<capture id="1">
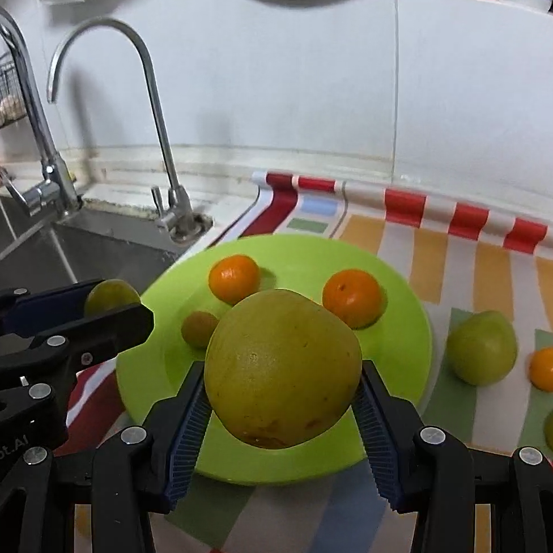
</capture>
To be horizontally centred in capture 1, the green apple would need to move left.
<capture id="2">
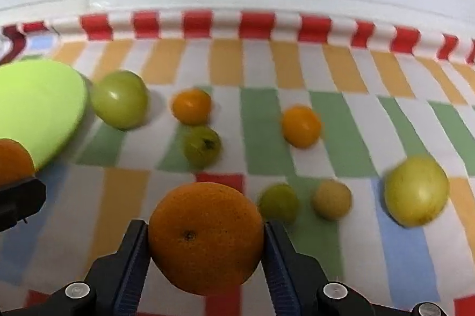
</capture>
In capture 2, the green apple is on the left.
